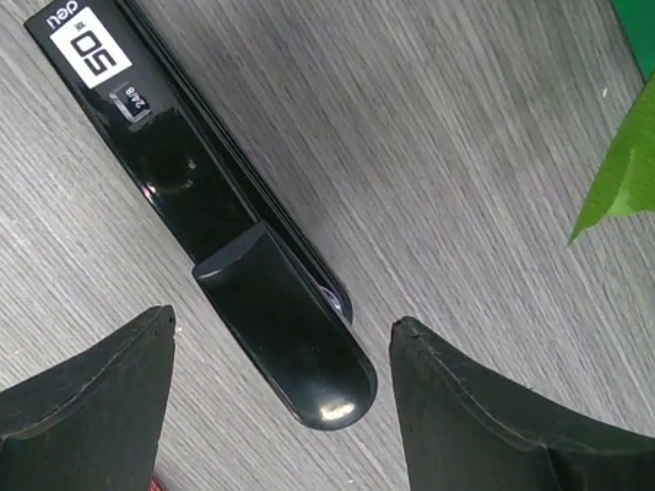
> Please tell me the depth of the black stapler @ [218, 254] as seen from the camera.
Somewhere near 15.3 centimetres.
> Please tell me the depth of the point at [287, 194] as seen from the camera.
Somewhere near 20.9 centimetres.
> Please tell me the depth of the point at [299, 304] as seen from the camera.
Somewhere near 15.4 centimetres.
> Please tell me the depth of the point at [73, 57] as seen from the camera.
Somewhere near 14.7 centimetres.
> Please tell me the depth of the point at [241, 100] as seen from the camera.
Somewhere near 19.5 centimetres.
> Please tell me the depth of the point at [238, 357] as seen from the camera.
Somewhere near 22.4 centimetres.
